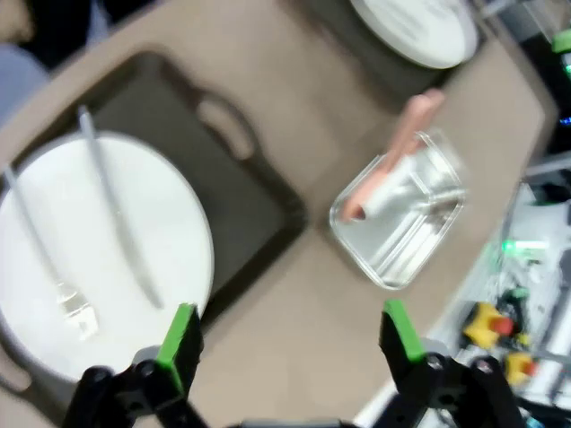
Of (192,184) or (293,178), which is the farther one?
(293,178)

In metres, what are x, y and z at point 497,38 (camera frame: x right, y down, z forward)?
(0.492, -0.411, 0.564)

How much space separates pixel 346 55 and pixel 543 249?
64.6 cm

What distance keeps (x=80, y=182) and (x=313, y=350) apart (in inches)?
12.77

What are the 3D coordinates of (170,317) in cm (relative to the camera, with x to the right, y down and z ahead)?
(-11.8, 10.6, 30.9)

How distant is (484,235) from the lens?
46.7cm

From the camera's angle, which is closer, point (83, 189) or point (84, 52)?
point (83, 189)

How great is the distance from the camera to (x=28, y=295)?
0.264m

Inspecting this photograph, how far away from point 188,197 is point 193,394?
8.63 inches

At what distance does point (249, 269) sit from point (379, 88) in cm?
30.8

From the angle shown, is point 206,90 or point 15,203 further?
point 206,90

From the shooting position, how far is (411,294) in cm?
41.3

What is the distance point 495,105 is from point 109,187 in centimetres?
65.1

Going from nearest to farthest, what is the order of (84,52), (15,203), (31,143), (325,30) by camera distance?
(15,203), (31,143), (84,52), (325,30)

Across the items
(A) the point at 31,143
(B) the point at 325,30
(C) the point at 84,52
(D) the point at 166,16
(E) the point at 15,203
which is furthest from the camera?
(B) the point at 325,30

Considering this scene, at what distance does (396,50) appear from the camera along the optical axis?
442mm

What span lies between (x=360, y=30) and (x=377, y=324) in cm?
42.4

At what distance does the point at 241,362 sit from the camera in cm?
33.9

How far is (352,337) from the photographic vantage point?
381 mm

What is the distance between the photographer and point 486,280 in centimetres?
65.0

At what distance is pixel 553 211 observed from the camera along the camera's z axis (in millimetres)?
587

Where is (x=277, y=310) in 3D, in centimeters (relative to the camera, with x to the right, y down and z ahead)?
(-0.9, 10.9, 35.9)

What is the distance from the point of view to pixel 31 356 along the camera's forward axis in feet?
0.861
